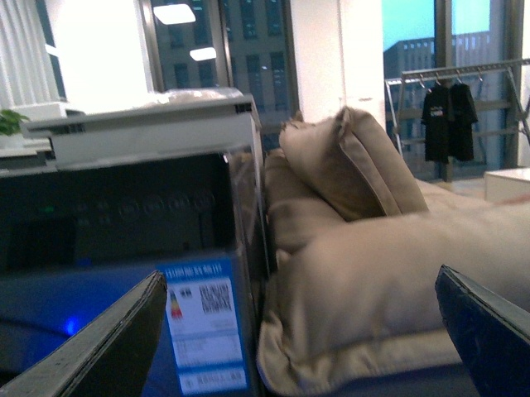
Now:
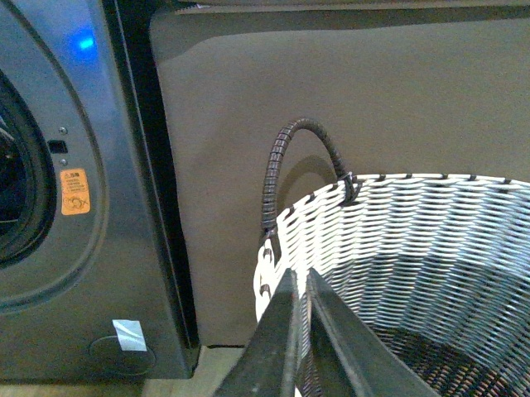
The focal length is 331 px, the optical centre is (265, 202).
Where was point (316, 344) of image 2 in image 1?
on the gripper
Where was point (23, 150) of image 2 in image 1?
out of view
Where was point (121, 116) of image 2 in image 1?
out of view
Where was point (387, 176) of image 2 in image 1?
out of view
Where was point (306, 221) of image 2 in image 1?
out of view
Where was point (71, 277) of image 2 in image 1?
out of view
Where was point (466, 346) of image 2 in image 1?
on the gripper
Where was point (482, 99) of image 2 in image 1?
out of view
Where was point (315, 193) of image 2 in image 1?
out of view
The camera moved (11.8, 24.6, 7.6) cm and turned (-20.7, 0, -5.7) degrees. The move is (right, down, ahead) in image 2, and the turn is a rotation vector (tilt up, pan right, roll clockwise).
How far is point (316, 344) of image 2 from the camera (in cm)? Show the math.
In image 1: it moves with the camera, so can't triangulate
Depth by eye ≈ 8.0 cm
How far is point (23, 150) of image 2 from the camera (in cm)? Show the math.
In image 1: out of view, so can't triangulate
Depth by eye ≈ 36.8 cm
